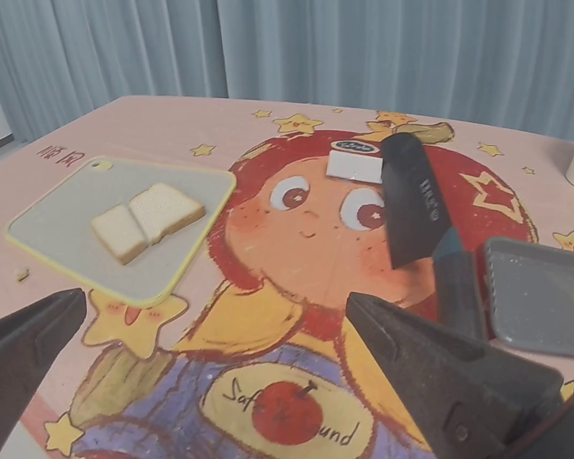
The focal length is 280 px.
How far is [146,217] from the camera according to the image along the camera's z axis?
0.261 m

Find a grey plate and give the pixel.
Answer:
[558,296]

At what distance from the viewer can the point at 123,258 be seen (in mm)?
225

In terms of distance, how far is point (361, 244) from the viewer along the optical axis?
26.1 cm

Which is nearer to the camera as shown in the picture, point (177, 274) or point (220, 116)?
point (177, 274)

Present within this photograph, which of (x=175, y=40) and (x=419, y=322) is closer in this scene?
(x=419, y=322)

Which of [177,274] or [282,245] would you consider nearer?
[177,274]

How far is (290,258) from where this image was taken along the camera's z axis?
0.250 m

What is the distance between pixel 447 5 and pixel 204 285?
3.198 feet

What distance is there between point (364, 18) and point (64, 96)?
197.3 cm

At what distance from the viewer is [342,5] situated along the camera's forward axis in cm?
70.9

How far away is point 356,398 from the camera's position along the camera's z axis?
171 millimetres

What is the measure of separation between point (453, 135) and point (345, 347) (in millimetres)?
383

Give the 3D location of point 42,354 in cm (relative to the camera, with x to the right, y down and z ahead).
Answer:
(-6.9, 4.3, 6.3)

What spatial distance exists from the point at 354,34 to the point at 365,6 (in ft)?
0.322

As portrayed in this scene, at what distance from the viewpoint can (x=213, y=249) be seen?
0.252 m

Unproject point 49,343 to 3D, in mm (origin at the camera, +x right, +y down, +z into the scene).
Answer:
(-69, 40, 66)

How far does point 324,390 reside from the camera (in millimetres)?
175
